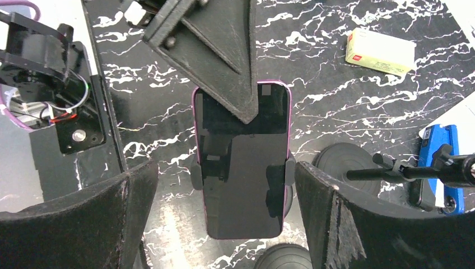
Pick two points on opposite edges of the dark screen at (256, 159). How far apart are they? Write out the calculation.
Real size ≈ 7.6 cm
Endpoints: (197, 161), (293, 158)
Size in the image = √((293 - 197)² + (161 - 158)²) = 96 px
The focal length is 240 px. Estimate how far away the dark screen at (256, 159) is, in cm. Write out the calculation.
Depth = focal length · real size / size in the image = 240 · 7.6 / 96 = 19.0 cm
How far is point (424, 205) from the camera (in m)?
0.38
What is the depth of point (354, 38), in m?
0.44
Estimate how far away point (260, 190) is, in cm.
19.5
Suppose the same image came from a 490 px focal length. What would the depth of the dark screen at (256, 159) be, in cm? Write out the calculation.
Depth = focal length · real size / size in the image = 490 · 7.6 / 96 = 38.8 cm
